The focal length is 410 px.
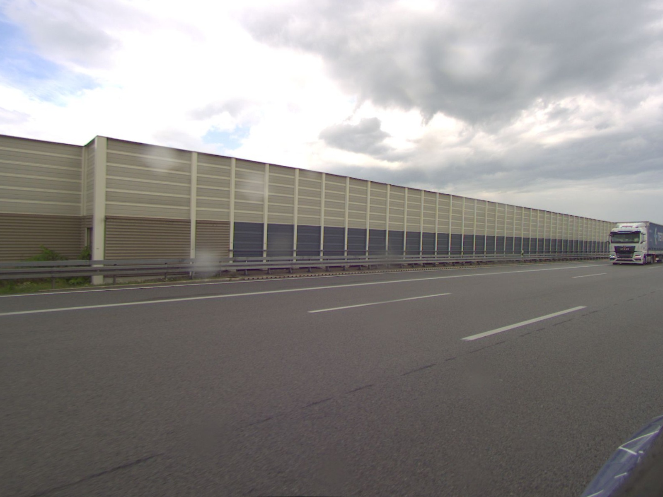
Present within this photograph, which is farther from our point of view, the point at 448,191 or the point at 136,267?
the point at 448,191

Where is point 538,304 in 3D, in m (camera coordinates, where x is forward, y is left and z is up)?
(11.05, -5.33, -1.38)

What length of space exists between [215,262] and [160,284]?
13.7ft

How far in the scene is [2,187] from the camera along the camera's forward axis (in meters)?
15.6

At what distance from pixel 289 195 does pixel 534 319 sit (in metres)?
15.5

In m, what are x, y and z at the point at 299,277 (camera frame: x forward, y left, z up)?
(18.75, 1.47, -1.27)

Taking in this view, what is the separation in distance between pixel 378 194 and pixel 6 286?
20431 millimetres

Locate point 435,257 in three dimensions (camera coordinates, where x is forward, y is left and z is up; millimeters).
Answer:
(29388, -7231, -594)

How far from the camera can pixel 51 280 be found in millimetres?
15513

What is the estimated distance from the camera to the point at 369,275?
20.5 m

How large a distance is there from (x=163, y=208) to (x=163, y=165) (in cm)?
181

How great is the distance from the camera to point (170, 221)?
17.5 m

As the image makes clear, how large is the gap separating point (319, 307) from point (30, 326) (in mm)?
5949

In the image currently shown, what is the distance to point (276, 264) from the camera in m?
19.9

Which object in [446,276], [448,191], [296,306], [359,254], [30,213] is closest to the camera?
[296,306]

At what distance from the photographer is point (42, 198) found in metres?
16.5

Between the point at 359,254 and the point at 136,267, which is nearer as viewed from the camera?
the point at 136,267

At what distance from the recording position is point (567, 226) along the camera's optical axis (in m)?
52.3

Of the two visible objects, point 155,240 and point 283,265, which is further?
point 283,265

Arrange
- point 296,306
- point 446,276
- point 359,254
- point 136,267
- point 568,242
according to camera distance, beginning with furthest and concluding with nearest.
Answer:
point 568,242, point 359,254, point 446,276, point 136,267, point 296,306

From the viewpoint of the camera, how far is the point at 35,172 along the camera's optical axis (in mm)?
16315

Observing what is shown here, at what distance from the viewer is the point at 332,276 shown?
63.7 feet

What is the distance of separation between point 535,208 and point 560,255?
6.02m
